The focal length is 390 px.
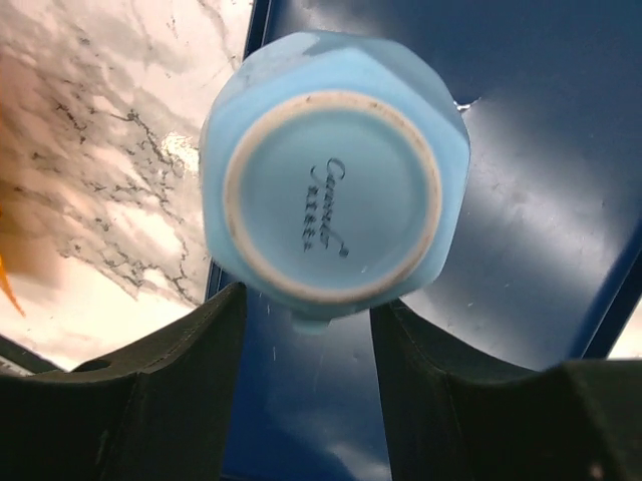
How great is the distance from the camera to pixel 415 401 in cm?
7.8

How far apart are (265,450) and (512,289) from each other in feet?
0.59

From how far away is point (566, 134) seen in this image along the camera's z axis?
0.607 feet

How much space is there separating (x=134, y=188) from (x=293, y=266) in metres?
0.14

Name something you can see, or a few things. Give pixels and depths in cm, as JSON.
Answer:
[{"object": "light blue mug", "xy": [331, 190], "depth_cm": 8.9}, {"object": "dark blue mat", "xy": [522, 150], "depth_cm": 18.8}]

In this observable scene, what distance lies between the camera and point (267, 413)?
24.1cm

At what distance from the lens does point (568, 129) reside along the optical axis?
0.605 ft

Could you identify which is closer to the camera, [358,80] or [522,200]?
[358,80]

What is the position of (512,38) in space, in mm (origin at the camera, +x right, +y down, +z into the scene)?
(83, -92, 172)

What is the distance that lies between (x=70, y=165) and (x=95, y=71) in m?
0.05

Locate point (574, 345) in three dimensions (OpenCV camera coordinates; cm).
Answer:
(14.3, 5.7, 22.2)

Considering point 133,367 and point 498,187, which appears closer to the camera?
point 133,367

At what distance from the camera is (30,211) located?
204 millimetres

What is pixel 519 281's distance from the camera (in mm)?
210

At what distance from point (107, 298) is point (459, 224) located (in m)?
0.20

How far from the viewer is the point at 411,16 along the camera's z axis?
170mm

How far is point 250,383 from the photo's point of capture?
23.4 cm

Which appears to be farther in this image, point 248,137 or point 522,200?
point 522,200
